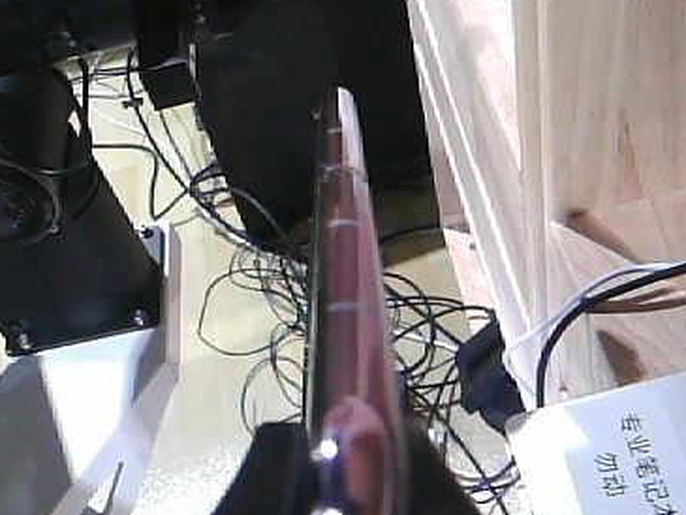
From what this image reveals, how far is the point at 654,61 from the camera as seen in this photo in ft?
1.441

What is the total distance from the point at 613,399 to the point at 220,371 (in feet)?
3.558

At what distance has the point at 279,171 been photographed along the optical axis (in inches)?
58.85

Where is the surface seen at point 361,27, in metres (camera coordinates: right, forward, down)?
(0.028, 1.357, -0.336)

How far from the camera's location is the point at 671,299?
473 millimetres

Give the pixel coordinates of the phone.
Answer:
(350, 290)

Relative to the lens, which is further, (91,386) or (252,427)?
(252,427)

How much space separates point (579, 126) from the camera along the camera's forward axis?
18.33 inches

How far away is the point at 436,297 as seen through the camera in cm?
146.5

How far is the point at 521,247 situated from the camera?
619 mm

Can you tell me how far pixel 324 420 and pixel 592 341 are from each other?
0.396 m

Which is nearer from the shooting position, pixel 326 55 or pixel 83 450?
pixel 83 450

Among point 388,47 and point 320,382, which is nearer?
point 320,382

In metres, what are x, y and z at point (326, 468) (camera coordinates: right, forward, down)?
(-0.002, 0.096, 0.022)

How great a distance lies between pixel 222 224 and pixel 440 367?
51.2 cm

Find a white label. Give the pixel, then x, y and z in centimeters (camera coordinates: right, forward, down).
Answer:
(645, 483), at (13.0, 40.3, 9.8)

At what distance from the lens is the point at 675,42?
43.2cm

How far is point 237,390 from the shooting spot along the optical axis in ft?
4.707

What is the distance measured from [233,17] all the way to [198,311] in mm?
1179
